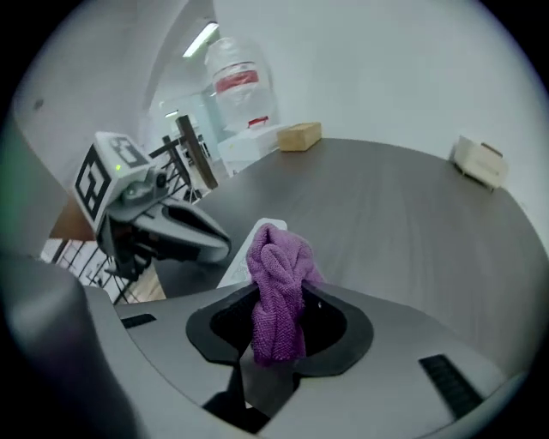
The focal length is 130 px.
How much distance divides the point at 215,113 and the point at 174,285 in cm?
481.5

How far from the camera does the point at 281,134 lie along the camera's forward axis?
0.450 m

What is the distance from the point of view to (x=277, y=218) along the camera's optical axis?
0.699 ft

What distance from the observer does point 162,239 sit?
0.313 feet

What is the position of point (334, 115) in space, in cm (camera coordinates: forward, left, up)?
(48.3, -25.8, 47.8)

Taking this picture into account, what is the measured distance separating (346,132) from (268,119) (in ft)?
1.249

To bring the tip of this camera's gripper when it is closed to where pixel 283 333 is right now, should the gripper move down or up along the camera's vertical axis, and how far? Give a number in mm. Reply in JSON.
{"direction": "down", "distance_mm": 24}

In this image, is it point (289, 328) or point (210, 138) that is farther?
point (210, 138)

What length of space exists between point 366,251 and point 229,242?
0.547 ft

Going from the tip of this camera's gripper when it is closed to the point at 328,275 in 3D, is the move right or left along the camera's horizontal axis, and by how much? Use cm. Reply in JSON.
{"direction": "right", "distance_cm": 6.1}

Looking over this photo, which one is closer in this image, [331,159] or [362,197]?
[362,197]

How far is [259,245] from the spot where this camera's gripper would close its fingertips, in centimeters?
3.1

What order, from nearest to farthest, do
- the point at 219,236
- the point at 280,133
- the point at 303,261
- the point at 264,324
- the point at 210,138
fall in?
the point at 264,324 < the point at 303,261 < the point at 219,236 < the point at 280,133 < the point at 210,138

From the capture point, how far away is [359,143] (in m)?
0.450

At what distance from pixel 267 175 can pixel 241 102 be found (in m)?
0.406

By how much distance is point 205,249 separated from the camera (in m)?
0.121

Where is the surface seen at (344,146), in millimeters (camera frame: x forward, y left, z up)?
(442, -260, 284)

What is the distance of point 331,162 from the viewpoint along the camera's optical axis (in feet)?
1.115

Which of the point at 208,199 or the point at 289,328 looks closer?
the point at 289,328

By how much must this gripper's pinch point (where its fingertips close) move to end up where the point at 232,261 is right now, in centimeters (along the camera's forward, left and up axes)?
(6.2, 5.7, -0.7)

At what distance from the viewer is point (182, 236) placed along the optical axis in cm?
10.8

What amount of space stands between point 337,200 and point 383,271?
0.137 metres

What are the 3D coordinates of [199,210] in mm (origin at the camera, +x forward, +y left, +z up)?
(168, 113, 11)

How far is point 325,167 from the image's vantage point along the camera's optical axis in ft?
1.057

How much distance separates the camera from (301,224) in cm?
19.2

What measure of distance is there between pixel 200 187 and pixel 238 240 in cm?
221.9

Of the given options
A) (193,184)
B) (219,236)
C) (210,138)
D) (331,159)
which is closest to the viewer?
(219,236)
